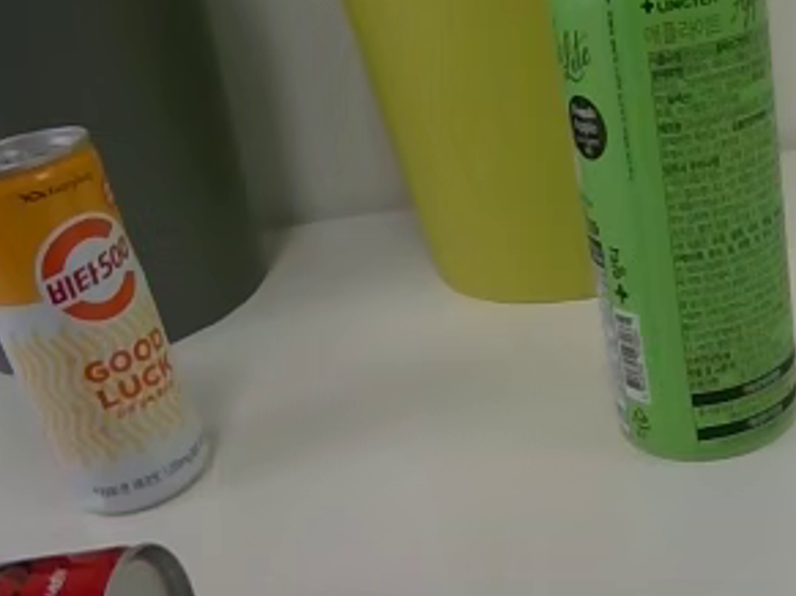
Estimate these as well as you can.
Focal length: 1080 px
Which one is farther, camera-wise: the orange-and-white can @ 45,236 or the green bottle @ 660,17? I think the orange-and-white can.
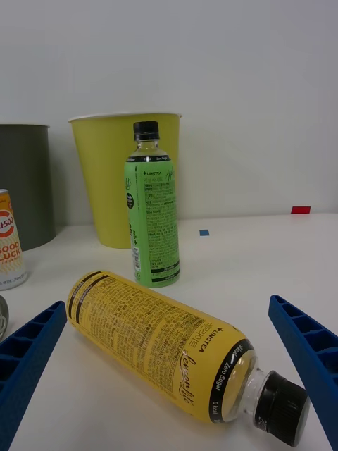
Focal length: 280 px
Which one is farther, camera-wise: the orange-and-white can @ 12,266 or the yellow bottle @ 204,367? I think the orange-and-white can.
